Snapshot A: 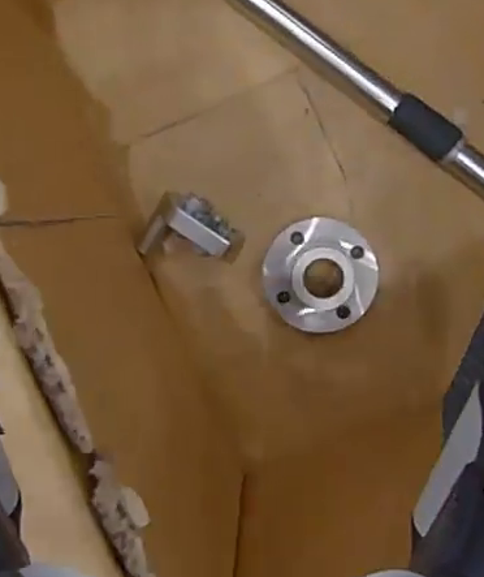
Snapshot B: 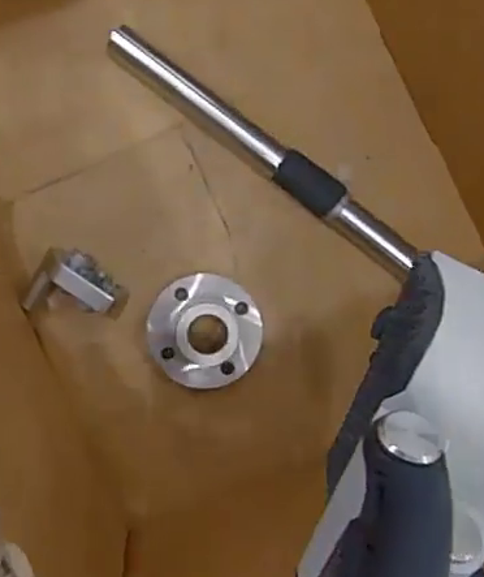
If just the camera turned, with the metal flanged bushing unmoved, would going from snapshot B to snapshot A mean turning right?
no
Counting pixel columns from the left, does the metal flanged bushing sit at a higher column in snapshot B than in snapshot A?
no
